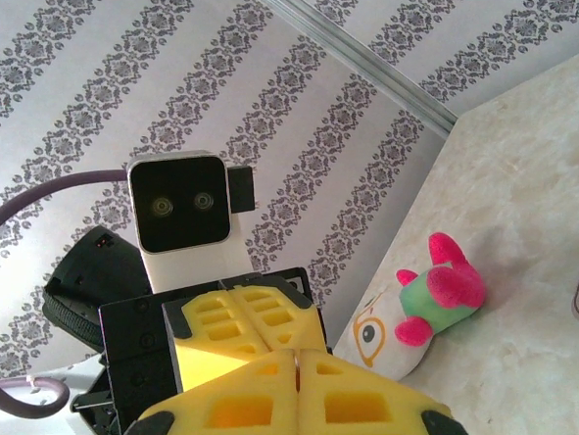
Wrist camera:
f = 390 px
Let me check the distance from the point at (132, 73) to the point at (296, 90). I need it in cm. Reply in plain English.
Best guess: 31.8 cm.
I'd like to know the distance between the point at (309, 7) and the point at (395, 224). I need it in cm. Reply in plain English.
Just about 48.3 cm.
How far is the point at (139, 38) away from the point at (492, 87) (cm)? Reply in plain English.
Estimated: 67.1 cm.
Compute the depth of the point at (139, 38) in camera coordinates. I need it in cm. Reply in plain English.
Somewhere near 74.0 cm.
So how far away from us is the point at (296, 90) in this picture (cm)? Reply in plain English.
It's roughly 80.0 cm from the lens.
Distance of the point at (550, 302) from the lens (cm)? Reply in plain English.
Roughly 35.4 cm.
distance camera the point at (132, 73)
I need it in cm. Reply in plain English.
Looks like 73.1 cm.
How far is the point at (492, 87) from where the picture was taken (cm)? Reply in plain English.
Roughly 71.1 cm.
